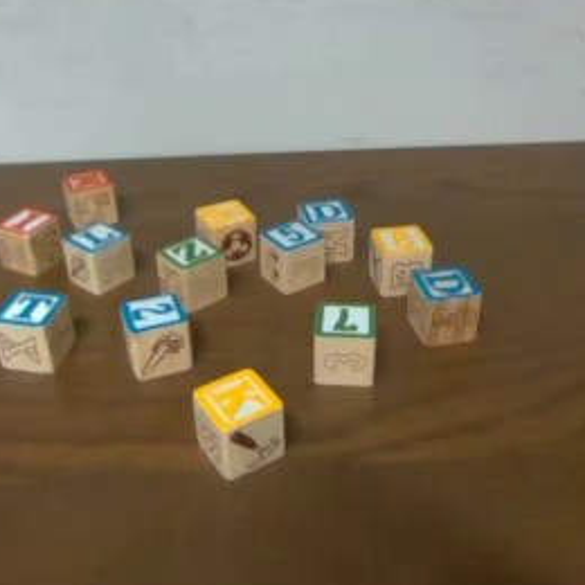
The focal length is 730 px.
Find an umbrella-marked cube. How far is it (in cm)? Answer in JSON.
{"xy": [345, 325], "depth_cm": 35.8}
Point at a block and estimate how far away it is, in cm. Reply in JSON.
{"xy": [235, 403], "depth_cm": 30.8}
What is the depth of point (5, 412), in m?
0.352
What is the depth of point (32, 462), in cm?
32.4
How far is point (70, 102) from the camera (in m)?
0.588
